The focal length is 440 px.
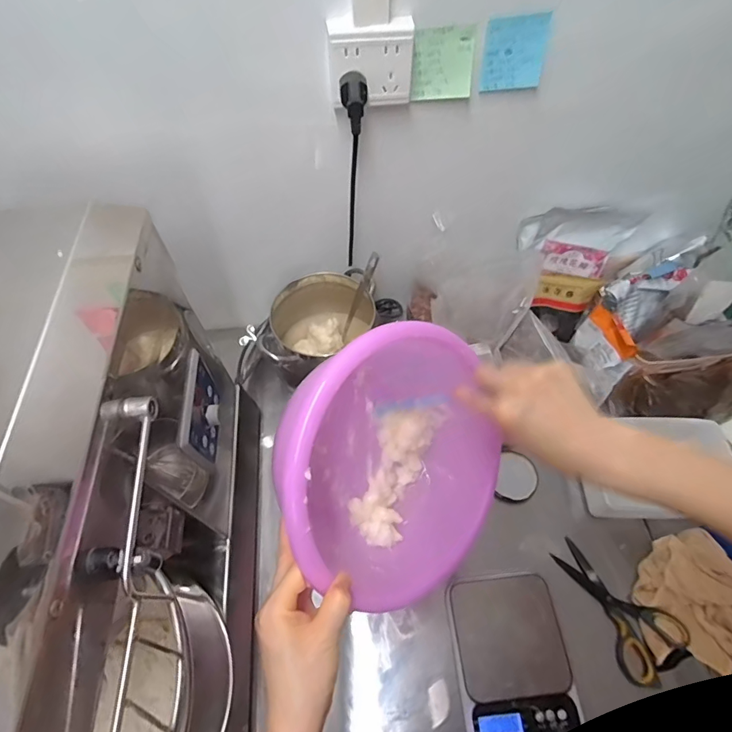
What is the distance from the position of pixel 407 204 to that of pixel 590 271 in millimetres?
361

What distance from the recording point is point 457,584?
24.67 inches

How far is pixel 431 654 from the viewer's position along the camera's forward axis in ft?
2.024

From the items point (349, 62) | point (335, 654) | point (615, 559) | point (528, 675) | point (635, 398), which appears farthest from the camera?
point (635, 398)

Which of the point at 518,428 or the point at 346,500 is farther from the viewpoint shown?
the point at 346,500

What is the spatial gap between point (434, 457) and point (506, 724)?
35.9 centimetres

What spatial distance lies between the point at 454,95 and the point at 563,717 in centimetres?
80.1

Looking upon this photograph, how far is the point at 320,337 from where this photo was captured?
761mm

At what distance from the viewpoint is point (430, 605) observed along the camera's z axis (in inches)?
25.86

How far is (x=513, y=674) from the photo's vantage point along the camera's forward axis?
572 millimetres

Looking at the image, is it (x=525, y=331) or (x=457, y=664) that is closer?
(x=457, y=664)

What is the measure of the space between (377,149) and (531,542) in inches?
24.81

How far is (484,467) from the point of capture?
0.511 meters

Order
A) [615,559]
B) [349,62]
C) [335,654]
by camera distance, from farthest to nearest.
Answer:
[615,559]
[349,62]
[335,654]

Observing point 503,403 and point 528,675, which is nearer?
point 503,403

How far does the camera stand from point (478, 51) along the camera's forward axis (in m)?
0.515

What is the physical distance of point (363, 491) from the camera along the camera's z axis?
20.02 inches

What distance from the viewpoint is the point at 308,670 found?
325 millimetres

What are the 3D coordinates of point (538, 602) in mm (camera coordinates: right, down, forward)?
(244, 335, 620)

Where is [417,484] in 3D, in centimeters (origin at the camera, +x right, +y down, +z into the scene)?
(6.3, 14.5, 53.8)

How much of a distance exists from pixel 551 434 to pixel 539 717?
45.6 centimetres

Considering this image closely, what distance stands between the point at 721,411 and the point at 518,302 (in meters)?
0.462

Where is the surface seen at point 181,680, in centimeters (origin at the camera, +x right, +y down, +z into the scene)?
(-14.3, 24.4, 34.1)
